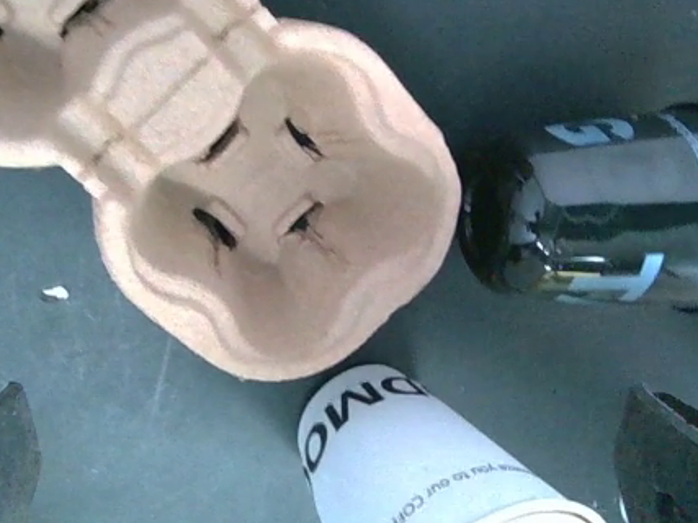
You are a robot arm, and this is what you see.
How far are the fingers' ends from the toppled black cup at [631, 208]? That's about 171 millimeters.
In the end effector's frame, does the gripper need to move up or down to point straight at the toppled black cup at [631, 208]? In gripper coordinates, pointing straight at the toppled black cup at [631, 208] requires the gripper to move down.
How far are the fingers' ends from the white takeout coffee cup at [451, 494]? That's about 116 millimeters.
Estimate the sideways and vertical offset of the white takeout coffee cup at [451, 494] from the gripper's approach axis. Move 37 millimeters to the right and 90 millimeters down.
